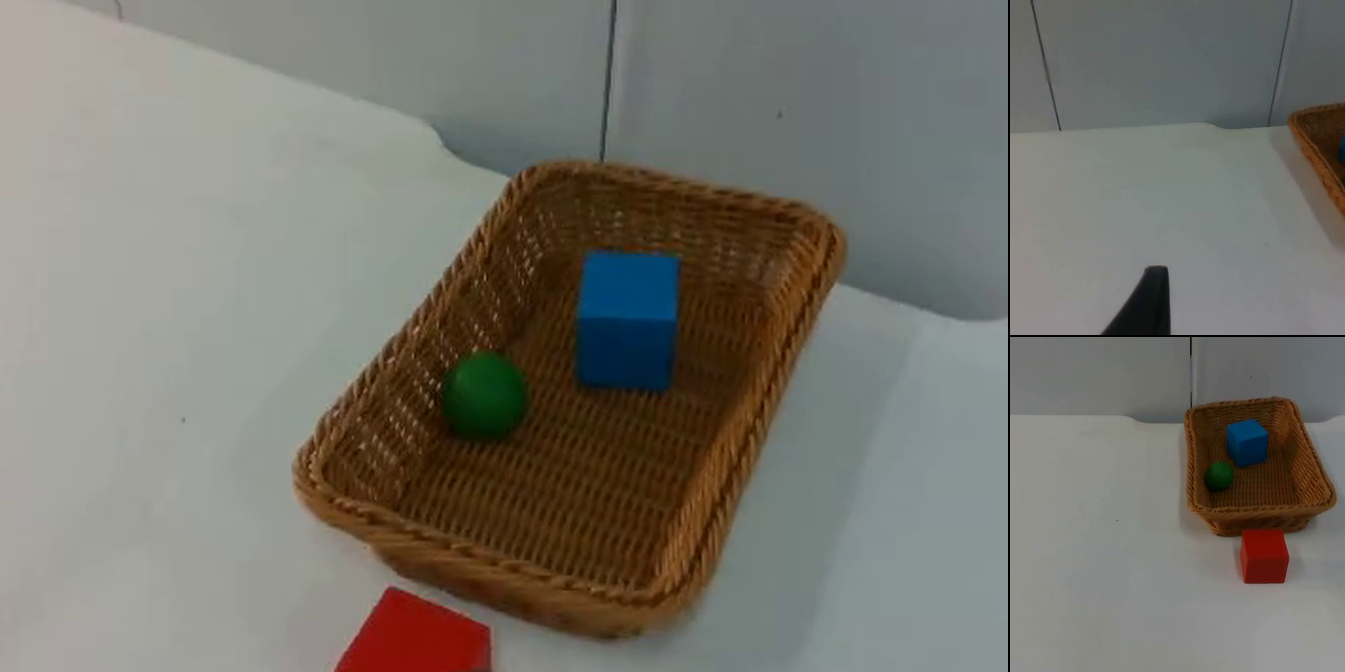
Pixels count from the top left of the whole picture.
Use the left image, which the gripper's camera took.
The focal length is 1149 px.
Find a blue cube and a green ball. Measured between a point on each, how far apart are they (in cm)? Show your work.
Blue cube: at (626, 317), depth: about 57.4 cm
Green ball: at (484, 394), depth: about 56.9 cm
Gap across the image: about 8.1 cm
Depth gap = 57.4 - 56.9 = 0.5 cm
Straight-line distance = sqrt(gap across the image^2 + depth gap^2) = sqrt(8.1^2 + 0.5^2) = 8.1 cm
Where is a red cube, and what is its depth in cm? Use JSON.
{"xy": [403, 667], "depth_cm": 46.3}
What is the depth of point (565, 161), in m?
0.673
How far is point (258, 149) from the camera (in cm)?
77.6
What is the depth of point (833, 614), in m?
0.543
